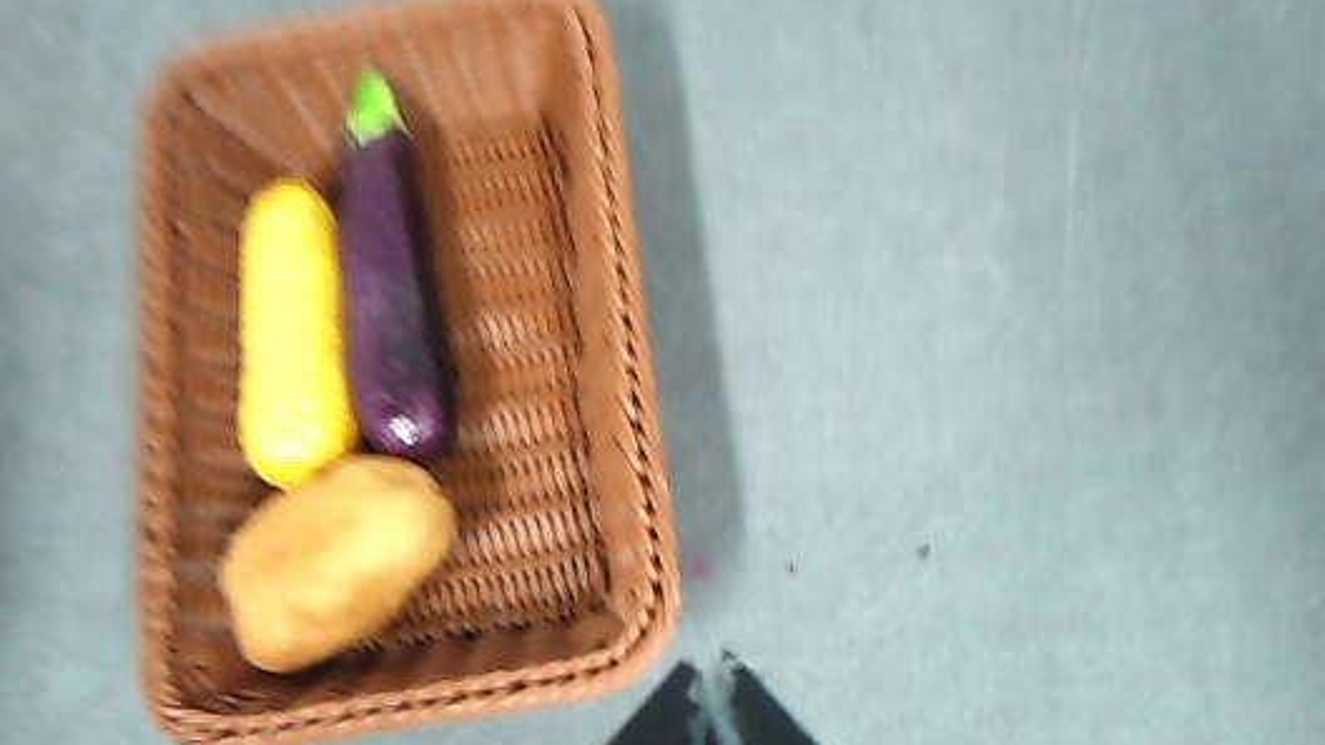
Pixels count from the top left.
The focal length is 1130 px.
The estimated width of the purple eggplant seen at (x=397, y=364) is 31 millimetres.
From the lens, the purple eggplant seen at (x=397, y=364) is about 431 millimetres away.
The basket seen at (x=548, y=603) has a width of 190 millimetres.
The basket seen at (x=548, y=603) and the tan potato seen at (x=332, y=553) are 88 millimetres apart.
